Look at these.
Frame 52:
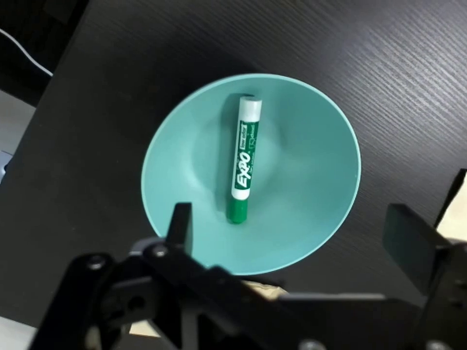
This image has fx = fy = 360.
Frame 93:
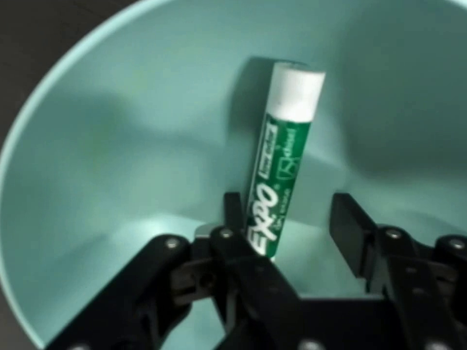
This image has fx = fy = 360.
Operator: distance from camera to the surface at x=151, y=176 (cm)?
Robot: 15.9
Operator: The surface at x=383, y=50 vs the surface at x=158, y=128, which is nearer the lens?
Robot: surface at x=383, y=50
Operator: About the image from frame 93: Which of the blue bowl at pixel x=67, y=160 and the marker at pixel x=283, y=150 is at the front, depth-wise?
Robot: blue bowl
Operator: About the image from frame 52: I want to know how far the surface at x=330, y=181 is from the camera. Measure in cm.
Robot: 31.8
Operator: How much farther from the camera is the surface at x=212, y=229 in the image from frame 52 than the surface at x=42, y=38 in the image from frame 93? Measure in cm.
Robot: 19.6
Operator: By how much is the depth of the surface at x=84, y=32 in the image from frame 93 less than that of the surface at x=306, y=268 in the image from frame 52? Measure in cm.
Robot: 27.9
